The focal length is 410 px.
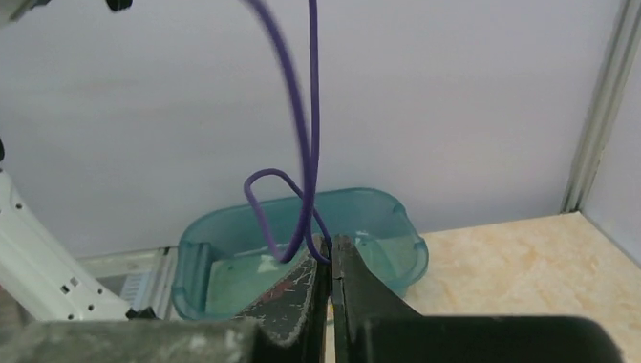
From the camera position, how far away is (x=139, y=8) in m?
0.560

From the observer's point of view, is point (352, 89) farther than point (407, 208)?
No

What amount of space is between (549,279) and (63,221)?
80.8 cm

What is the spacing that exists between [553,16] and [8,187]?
0.742 m

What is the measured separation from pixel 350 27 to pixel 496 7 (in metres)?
0.226

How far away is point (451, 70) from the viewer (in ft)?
2.145

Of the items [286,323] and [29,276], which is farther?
[29,276]

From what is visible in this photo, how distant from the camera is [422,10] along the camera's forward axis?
0.603 metres

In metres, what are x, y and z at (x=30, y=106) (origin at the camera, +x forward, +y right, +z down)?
(0.613, -0.415, -0.107)

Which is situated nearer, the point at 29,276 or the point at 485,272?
the point at 29,276

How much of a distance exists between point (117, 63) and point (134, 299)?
1.183ft

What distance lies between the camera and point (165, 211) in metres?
0.728

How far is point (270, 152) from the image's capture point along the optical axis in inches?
27.26

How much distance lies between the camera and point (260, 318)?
75mm

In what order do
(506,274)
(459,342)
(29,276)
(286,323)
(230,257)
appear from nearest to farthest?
(459,342), (286,323), (29,276), (506,274), (230,257)

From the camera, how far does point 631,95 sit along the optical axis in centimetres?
65.4

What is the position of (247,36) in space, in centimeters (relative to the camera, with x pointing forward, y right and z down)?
(59.6, -10.2, -20.6)

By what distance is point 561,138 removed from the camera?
744mm

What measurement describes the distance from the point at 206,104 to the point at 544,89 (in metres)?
0.563

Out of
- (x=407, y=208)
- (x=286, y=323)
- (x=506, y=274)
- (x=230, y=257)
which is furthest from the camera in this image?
(x=407, y=208)

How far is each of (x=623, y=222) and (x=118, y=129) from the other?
0.868 meters

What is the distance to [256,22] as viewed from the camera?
1.928ft

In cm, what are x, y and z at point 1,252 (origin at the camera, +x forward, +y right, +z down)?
(38.0, -28.3, 6.3)
